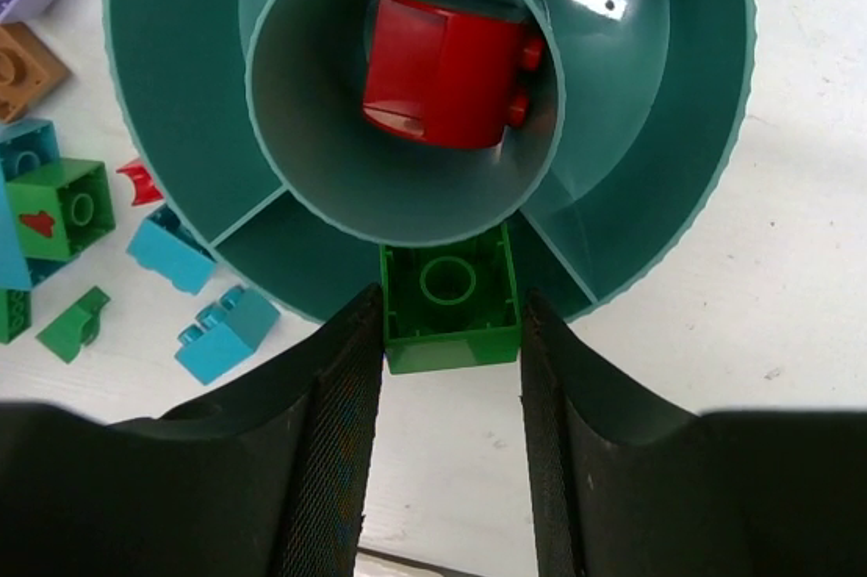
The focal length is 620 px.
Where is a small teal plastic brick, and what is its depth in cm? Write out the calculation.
Pixel: (163, 247)
Endpoints: (142, 224), (203, 285)
Apparent size = √((203 - 142)² + (285 - 224)²) = 86 px
Physical size ≈ 3.2 cm
Depth = focal length · physical size / apparent size = 620 · 3.2 / 86 = 23.1 cm
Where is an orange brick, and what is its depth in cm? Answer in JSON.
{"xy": [17, 68], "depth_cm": 23.2}
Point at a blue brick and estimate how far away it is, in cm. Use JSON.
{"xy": [14, 149], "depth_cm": 23.5}
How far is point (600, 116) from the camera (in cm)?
21.3
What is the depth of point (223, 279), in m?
0.278
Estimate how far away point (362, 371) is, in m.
0.113
